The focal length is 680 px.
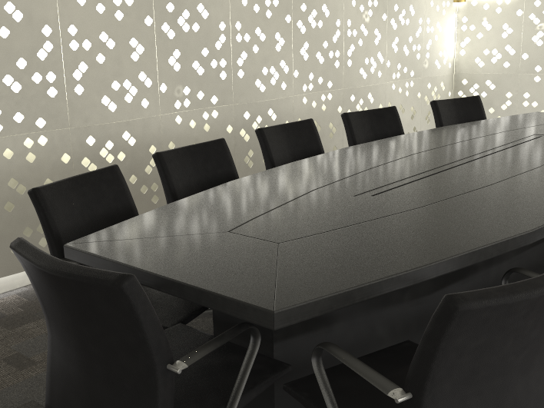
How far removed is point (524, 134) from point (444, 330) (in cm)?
250

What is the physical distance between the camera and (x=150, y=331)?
51.4 inches

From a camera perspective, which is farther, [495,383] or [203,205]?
[203,205]

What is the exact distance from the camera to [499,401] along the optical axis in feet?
4.29

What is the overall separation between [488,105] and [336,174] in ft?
13.6

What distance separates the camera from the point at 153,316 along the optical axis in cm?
131

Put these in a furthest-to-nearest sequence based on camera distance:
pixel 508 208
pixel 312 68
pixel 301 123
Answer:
pixel 312 68 > pixel 301 123 > pixel 508 208

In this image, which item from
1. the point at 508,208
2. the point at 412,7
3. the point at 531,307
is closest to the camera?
the point at 531,307

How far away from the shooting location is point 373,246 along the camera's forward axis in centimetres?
172

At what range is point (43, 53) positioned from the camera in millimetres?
3247

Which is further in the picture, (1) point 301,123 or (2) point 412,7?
(2) point 412,7

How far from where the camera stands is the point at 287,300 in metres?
1.38

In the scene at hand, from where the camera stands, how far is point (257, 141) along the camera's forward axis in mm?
4442

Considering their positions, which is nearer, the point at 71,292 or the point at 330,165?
the point at 71,292

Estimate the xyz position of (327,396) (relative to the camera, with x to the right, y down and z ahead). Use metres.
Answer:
(0.11, 0.40, 1.41)

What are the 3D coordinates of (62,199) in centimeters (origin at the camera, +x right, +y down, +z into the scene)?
(-66, -1, 210)

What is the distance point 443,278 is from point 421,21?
4160 millimetres

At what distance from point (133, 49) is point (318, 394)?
2.54m

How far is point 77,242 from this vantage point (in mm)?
1800

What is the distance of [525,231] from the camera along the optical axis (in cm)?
182

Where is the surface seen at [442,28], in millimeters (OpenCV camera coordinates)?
(1493, -1541, 6144)

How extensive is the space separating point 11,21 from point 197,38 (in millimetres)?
1164

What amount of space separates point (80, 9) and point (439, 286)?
223 centimetres
